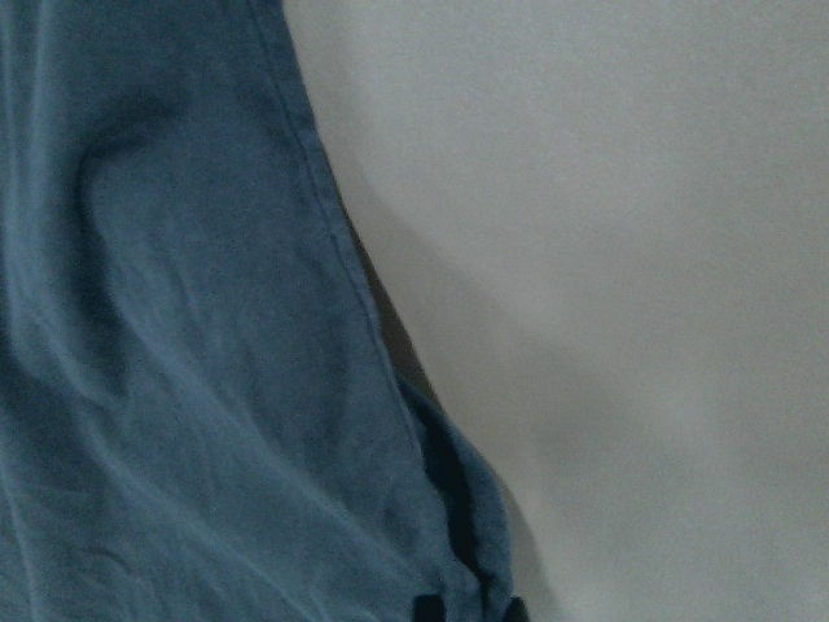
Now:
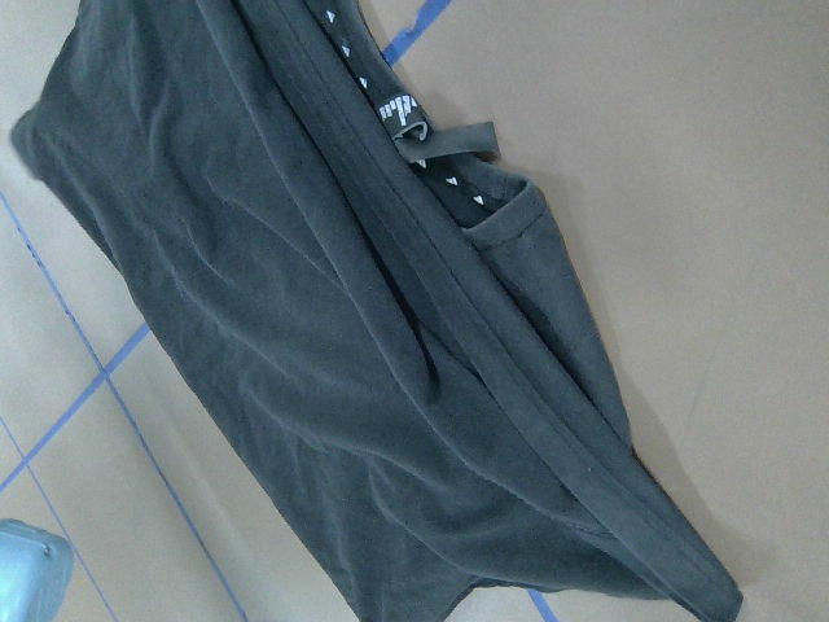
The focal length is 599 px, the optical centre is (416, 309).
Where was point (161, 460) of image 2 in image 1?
out of view
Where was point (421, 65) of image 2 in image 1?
out of view
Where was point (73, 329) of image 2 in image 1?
out of view
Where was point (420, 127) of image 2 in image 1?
out of view
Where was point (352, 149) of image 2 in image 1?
out of view
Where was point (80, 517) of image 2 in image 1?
out of view
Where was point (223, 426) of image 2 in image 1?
out of view
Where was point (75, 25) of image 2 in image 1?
out of view
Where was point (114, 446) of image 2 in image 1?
out of view
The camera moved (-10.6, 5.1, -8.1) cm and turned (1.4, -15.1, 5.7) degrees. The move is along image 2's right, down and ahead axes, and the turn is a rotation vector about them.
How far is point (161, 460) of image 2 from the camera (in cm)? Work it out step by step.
Match in image 1: out of view, so can't triangulate
Depth by eye ~ 64.1 cm
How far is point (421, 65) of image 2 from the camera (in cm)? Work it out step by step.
Match in image 1: out of view, so can't triangulate
Depth by eye ~ 31.0 cm
